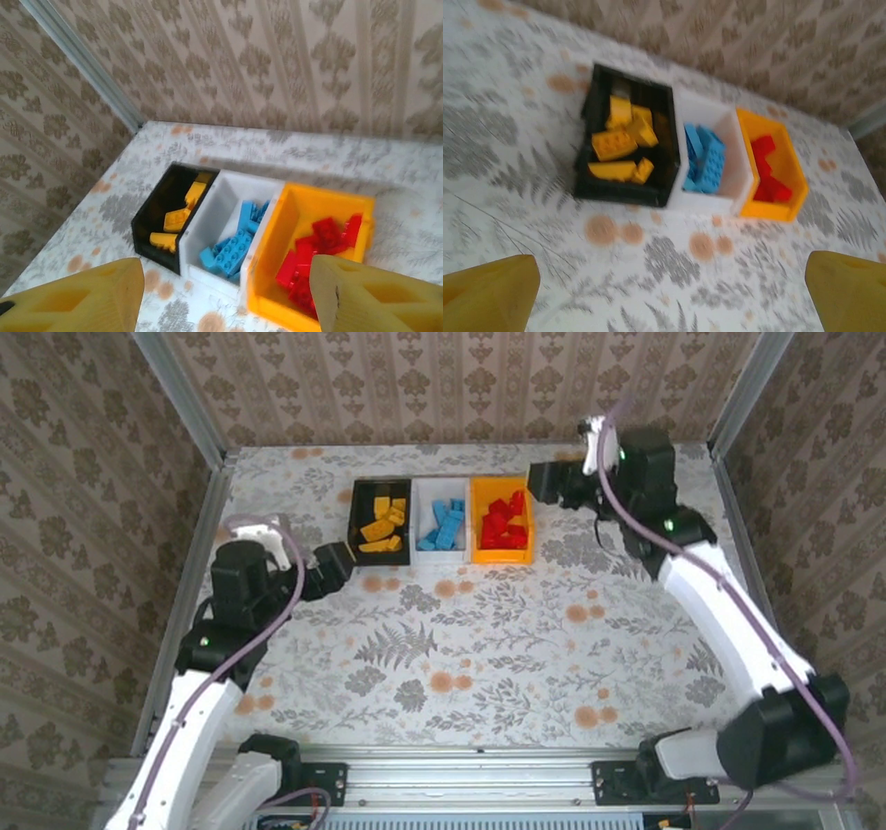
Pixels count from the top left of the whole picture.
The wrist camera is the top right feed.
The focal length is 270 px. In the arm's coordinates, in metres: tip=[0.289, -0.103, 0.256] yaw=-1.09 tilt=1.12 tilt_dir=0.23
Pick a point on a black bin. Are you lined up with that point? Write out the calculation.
Black bin: pixel (627, 195)
Spot straight below the gripper: (563, 323)
Offset right in the image ≈ 0.043 m
Offset up in the image ≈ 0.136 m
Image right, in the arm's axes = (cos(yaw), sin(yaw)) = (cos(-1.09), sin(-1.09)) = (0.462, -0.887)
Image up, in the arm's axes = (-sin(yaw), cos(yaw)) = (0.887, 0.462)
Move = offset right · image right + offset up · image up = 0.043 · (0.462, -0.887) + 0.136 · (0.887, 0.462) = (0.140, 0.025) m
Target = tip + move = (0.289, -0.103) + (0.140, 0.025) = (0.429, -0.078) m
Distance to move = √(0.140² + 0.025²) = 0.142 m
Lined up (within 0.02 m)? 0.142 ≥ 0.02, so no
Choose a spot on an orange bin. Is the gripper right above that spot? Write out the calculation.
Orange bin: pixel (768, 211)
Spot straight below the gripper: (563, 323)
Offset right in the image ≈ 0.275 m
Offset up in the image ≈ 0.159 m
Image right, in the arm's axes = (cos(yaw), sin(yaw)) = (cos(-1.09), sin(-1.09)) = (0.462, -0.887)
Image up, in the arm's axes = (-sin(yaw), cos(yaw)) = (0.887, 0.462)
Move = offset right · image right + offset up · image up = 0.275 · (0.462, -0.887) + 0.159 · (0.887, 0.462) = (0.268, -0.170) m
Target = tip + move = (0.289, -0.103) + (0.268, -0.170) = (0.557, -0.273) m
Distance to move = √(0.268² + (-0.170)²) = 0.317 m
Lined up (within 0.02 m)? 0.317 ≥ 0.02, so no
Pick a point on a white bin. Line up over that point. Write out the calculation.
White bin: pixel (705, 202)
Spot straight below the gripper: (563, 323)
Offset right in the image ≈ 0.155 m
Offset up in the image ≈ 0.147 m
Image right, in the arm's axes = (cos(yaw), sin(yaw)) = (cos(-1.09), sin(-1.09)) = (0.462, -0.887)
Image up, in the arm's axes = (-sin(yaw), cos(yaw)) = (0.887, 0.462)
Move = offset right · image right + offset up · image up = 0.155 · (0.462, -0.887) + 0.147 · (0.887, 0.462) = (0.202, -0.070) m
Target = tip + move = (0.289, -0.103) + (0.202, -0.070) = (0.491, -0.173) m
Distance to move = √(0.202² + (-0.070)²) = 0.214 m
Lined up to begin with (within 0.02 m)? 0.214 ≥ 0.02, so no
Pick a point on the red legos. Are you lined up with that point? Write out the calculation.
Red legos: pixel (765, 173)
Spot straight below the gripper: (563, 323)
Offset right in the image ≈ 0.279 m
Offset up in the image ≈ 0.227 m
Image right, in the arm's axes = (cos(yaw), sin(yaw)) = (cos(-1.09), sin(-1.09)) = (0.462, -0.887)
Image up, in the arm's axes = (-sin(yaw), cos(yaw)) = (0.887, 0.462)
Move = offset right · image right + offset up · image up = 0.279 · (0.462, -0.887) + 0.227 · (0.887, 0.462) = (0.330, -0.143) m
Target = tip + move = (0.289, -0.103) + (0.330, -0.143) = (0.619, -0.246) m
Distance to move = √(0.330² + (-0.143)²) = 0.360 m
Lined up (within 0.02 m)? 0.360 ≥ 0.02, so no
